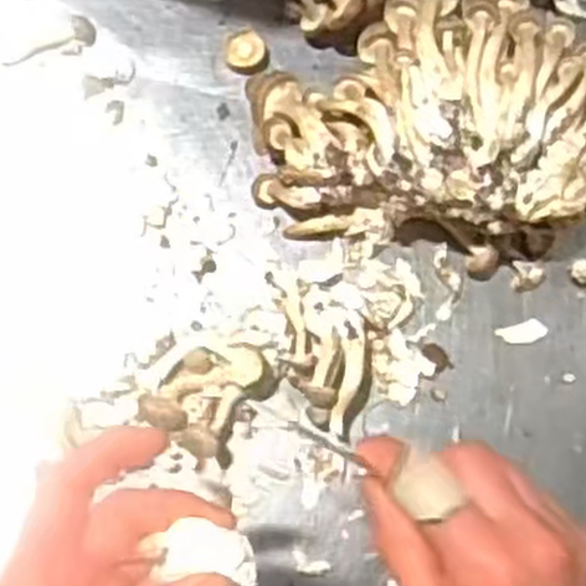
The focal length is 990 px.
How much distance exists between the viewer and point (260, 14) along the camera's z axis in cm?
68.5

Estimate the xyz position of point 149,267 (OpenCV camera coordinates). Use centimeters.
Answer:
(-9.4, -1.6, 64.2)

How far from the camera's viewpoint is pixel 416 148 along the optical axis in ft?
1.948

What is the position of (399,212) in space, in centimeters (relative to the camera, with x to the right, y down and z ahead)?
(6.6, -5.0, 62.8)

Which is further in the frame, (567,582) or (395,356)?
(395,356)

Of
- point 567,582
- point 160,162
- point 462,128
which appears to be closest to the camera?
point 567,582

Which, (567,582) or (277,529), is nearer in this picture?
(567,582)

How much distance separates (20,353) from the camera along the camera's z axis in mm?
622

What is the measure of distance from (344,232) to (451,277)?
3.07 inches

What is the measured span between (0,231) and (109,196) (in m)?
0.074

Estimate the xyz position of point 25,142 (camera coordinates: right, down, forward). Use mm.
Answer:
(-177, -99, 651)

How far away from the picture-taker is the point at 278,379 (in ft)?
2.106

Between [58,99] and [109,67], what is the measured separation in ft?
0.133

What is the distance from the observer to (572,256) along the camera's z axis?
684mm

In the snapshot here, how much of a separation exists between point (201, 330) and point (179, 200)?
0.089 meters

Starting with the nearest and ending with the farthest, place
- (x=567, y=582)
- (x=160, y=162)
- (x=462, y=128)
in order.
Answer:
(x=567, y=582), (x=462, y=128), (x=160, y=162)

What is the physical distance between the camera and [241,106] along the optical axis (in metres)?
0.669

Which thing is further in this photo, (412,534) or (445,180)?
(445,180)

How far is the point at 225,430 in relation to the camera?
633 mm

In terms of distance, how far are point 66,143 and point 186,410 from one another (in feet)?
0.643

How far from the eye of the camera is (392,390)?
65.6 cm

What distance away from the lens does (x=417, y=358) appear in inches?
25.66

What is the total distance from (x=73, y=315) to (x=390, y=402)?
215 millimetres
